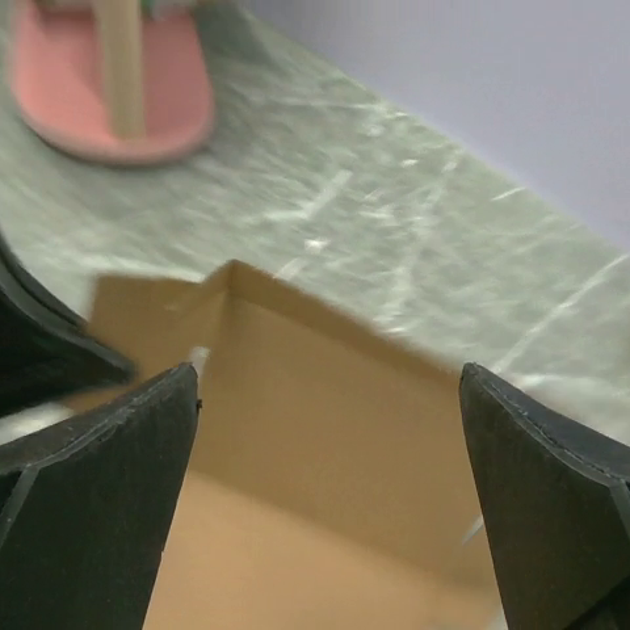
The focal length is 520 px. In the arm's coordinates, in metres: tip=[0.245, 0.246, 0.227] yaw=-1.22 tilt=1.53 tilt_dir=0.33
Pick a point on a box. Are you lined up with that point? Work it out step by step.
Box: pixel (328, 508)
Going straight down, the gripper lands at: (243, 550)
Offset right in the image ≈ 0.055 m
Offset up in the image ≈ 0.030 m
Image right, in the arm's axes = (cos(yaw), sin(yaw)) = (cos(-1.22), sin(-1.22)) = (0.344, -0.939)
Image up, in the arm's axes = (-sin(yaw), cos(yaw)) = (0.939, 0.344)
Move = offset right × image right + offset up × image up = 0.055 × (0.344, -0.939) + 0.030 × (0.939, 0.344) = (0.047, -0.041) m
Target = tip + move = (0.245, 0.246) + (0.047, -0.041) = (0.292, 0.205) m
Length of the move = √(0.047² + (-0.041)²) = 0.062 m
Lined up (within 0.02 m)? 0.062 ≥ 0.02, so no
